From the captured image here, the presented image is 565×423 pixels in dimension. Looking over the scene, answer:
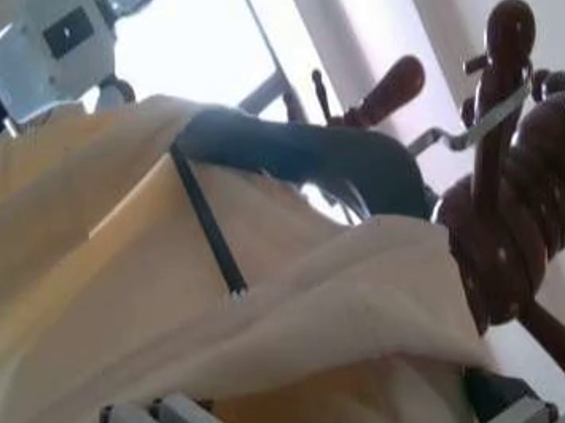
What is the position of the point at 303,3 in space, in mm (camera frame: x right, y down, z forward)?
(141, -1017, 3370)

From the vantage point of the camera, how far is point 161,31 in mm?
4260

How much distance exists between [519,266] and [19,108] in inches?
67.56

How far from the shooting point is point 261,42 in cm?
457.4

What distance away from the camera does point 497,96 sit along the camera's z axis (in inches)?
12.92

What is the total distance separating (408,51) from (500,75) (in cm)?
263.4

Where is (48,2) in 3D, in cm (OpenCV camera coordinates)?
(-74.9, -50.5, 169.8)

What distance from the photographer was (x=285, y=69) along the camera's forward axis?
15.096 ft

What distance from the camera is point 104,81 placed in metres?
1.76

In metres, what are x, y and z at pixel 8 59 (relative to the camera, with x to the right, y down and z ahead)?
(-0.871, -0.364, 1.692)

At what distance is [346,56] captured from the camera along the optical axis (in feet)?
11.29

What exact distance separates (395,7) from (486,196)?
2562 mm

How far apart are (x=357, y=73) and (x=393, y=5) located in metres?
0.73

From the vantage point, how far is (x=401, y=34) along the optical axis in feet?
9.26

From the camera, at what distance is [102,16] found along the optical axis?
1766mm

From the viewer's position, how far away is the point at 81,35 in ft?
5.62

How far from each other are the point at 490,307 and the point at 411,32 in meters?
2.52
